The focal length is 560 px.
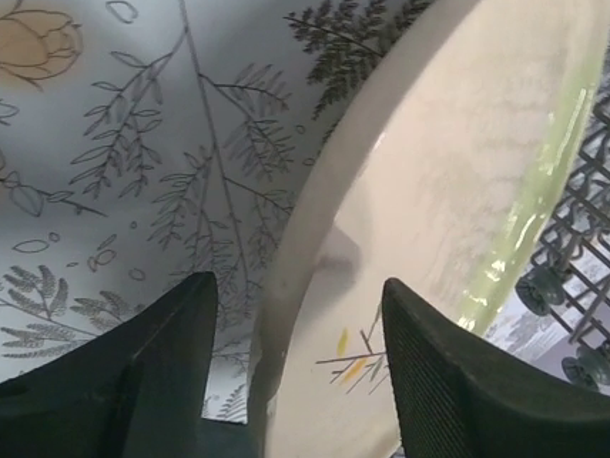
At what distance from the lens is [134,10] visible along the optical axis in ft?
0.392

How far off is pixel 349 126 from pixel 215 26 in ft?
0.148

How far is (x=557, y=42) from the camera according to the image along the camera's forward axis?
0.190 metres

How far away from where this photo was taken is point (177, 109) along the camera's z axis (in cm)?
14.5

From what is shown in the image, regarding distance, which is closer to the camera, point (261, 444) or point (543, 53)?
point (261, 444)

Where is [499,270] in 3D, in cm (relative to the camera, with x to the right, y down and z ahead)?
(9.3, 2.0, 26.7)

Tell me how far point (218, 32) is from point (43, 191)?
60mm

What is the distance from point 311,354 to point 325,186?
2.56 inches

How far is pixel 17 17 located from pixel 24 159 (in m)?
0.036

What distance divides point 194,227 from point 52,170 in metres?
0.054

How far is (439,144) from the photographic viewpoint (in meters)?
0.171

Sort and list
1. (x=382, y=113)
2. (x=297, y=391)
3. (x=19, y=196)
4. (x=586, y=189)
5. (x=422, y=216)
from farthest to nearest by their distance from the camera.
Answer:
(x=586, y=189)
(x=422, y=216)
(x=297, y=391)
(x=19, y=196)
(x=382, y=113)

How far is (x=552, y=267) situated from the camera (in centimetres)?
36.9

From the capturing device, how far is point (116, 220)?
0.161 metres

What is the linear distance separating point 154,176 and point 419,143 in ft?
0.250

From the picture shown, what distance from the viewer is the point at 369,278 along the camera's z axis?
0.174 m

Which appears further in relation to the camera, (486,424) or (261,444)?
(261,444)

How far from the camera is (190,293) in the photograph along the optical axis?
0.127 meters

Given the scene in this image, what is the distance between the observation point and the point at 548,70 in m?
0.199

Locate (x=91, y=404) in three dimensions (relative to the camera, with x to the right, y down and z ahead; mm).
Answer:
(-26, 21, 68)

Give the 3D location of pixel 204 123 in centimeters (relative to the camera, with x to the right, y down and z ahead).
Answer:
(-2.8, -2.9, 15.3)

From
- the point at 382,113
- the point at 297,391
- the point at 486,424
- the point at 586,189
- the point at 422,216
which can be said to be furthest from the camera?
the point at 586,189

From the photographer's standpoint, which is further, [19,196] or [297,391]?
[297,391]
